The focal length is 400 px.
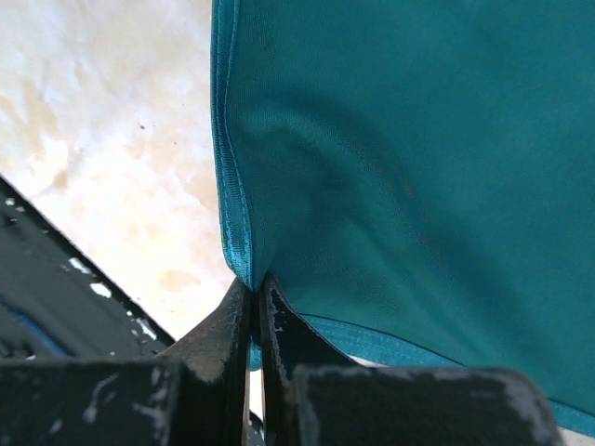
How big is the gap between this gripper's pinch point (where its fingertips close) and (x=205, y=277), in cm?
5.2

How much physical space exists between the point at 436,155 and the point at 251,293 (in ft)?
0.28

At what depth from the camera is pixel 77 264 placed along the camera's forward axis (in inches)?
7.94

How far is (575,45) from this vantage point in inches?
5.06

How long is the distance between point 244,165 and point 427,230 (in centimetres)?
7.6

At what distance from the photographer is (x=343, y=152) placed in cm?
15.5

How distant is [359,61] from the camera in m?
0.14

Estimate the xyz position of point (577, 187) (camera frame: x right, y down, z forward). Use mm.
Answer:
(96, -12, 145)

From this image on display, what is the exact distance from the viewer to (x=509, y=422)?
0.03 metres

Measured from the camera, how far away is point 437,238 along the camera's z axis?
0.16 m

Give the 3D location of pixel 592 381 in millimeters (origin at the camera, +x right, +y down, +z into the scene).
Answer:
(121, 65, 172)

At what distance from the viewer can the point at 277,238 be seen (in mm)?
155

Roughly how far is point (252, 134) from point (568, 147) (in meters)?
0.11

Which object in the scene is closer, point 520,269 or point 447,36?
point 447,36

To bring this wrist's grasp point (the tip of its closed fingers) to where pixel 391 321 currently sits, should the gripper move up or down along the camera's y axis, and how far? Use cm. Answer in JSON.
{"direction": "down", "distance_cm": 2.1}

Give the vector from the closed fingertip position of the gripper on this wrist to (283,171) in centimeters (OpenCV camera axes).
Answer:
(0.9, -4.1, 0.7)

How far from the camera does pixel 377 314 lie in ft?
0.58

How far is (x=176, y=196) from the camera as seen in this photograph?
17.7 centimetres

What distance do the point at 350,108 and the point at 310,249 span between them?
0.06 meters

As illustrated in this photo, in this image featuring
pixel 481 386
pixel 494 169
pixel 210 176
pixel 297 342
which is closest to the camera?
pixel 481 386

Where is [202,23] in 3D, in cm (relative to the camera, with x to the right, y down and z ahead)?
(-3.6, -7.4, 14.7)

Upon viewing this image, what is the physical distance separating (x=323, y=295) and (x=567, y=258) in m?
0.09

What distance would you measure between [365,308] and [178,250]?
90 mm

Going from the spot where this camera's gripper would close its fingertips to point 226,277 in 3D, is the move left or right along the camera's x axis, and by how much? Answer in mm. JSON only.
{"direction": "left", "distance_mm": 19}

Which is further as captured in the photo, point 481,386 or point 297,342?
point 297,342

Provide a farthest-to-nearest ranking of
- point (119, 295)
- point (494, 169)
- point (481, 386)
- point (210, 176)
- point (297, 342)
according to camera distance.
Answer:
point (119, 295), point (210, 176), point (494, 169), point (297, 342), point (481, 386)

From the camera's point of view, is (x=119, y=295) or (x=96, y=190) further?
(x=119, y=295)
